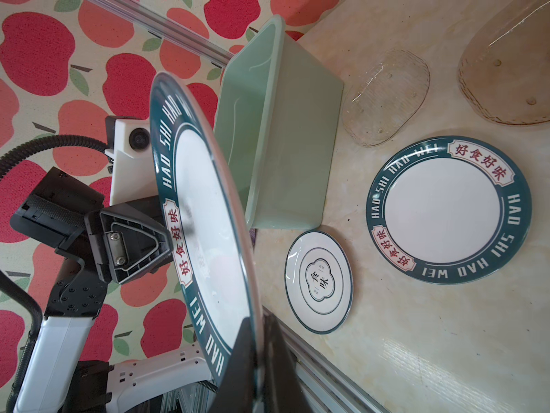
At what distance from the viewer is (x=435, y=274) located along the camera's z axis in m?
0.31

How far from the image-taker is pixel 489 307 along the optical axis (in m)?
0.28

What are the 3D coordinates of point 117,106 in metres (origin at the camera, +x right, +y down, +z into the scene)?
(-0.450, -0.267, 0.612)

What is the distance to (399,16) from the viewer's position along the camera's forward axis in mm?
408

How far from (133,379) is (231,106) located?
22.40 inches

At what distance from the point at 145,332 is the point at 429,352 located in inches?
29.19

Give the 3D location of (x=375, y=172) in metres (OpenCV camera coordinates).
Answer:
(0.172, -0.057, 0.412)

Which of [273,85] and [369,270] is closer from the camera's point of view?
[273,85]

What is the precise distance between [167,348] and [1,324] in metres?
0.42

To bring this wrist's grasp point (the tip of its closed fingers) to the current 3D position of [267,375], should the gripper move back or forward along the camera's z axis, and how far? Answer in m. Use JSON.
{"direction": "back", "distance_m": 0.028}

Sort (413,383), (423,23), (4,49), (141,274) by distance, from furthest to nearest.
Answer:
1. (4,49)
2. (423,23)
3. (413,383)
4. (141,274)

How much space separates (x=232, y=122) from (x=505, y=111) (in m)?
0.49

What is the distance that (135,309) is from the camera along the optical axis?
685mm

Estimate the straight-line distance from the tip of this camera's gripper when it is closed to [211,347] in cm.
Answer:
9.6

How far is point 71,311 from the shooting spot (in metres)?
0.27

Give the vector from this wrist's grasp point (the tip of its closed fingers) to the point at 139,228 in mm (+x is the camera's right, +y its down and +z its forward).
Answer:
(-105, -30, 88)

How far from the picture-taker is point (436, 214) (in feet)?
1.07

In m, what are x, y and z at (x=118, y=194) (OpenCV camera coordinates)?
(-0.155, -0.011, 0.216)

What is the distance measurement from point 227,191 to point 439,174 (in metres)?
0.35

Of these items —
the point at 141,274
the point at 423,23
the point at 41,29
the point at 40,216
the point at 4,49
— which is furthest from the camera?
the point at 41,29

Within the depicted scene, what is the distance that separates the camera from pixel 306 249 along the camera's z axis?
1.680ft

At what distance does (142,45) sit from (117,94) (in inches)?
6.43

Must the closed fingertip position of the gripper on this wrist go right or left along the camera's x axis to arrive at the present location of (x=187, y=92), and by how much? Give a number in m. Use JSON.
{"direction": "left", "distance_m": 0.029}

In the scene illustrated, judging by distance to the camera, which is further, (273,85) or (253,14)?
(253,14)

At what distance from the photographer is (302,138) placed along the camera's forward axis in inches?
16.82

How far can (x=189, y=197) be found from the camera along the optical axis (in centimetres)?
15.7

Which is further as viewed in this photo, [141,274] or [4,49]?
[4,49]
